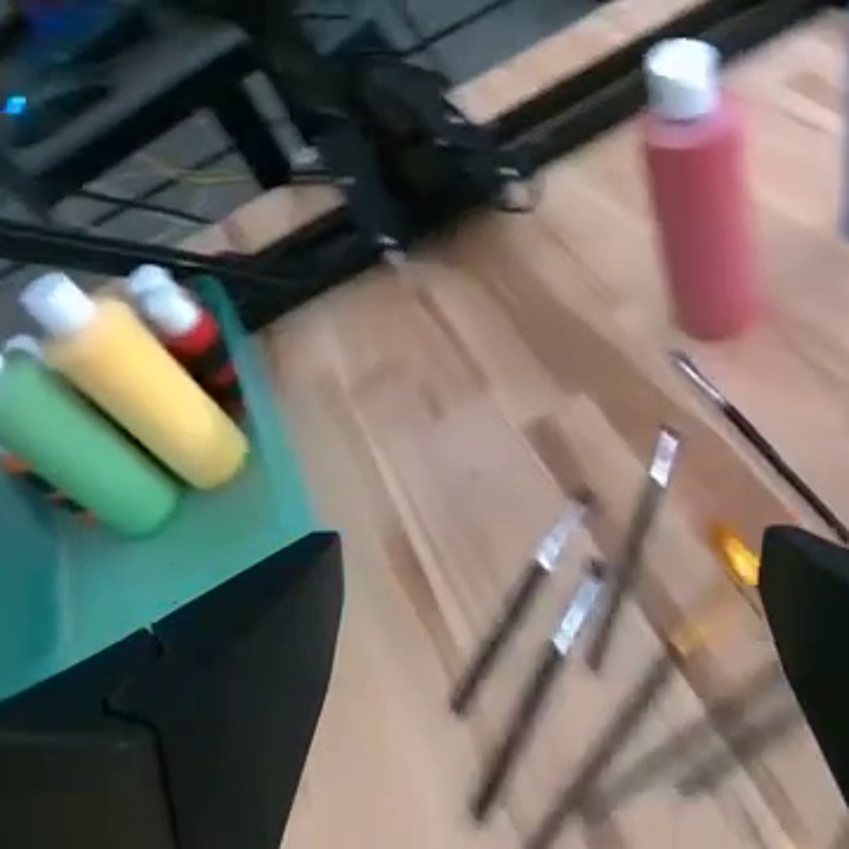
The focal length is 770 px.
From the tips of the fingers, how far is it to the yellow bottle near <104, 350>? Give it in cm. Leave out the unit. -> 38.1
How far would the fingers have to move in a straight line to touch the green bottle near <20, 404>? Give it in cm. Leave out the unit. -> 40.4
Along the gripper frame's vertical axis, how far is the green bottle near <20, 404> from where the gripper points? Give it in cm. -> down 7.9
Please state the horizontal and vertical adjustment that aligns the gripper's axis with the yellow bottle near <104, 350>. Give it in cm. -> left 22.3; down 5.2
